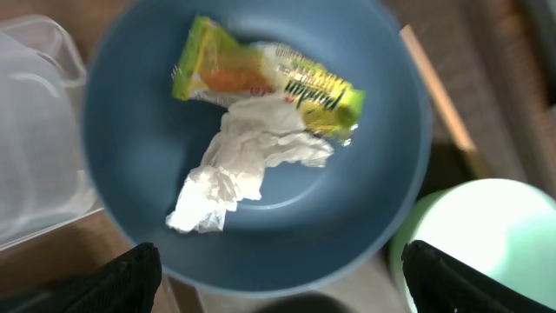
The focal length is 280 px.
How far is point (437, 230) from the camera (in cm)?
22.1
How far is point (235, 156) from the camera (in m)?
0.177
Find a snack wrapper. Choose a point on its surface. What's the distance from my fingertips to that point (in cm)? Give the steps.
Where the fingertips would meet: pixel (277, 256), depth ≈ 9.5 cm
Snack wrapper: pixel (228, 72), depth ≈ 19.0 cm
Forward = object depth - fingertip depth = 19.0 - 9.5 = 9.5 cm
Right of the fingertips ≈ -3.4 cm
Down from the fingertips ≈ -9.0 cm
Distance = √(forward² + right² + down²) = √(9.5² + (-3.4)² + (-9.0)²) = 13.5 cm
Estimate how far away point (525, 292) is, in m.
0.199
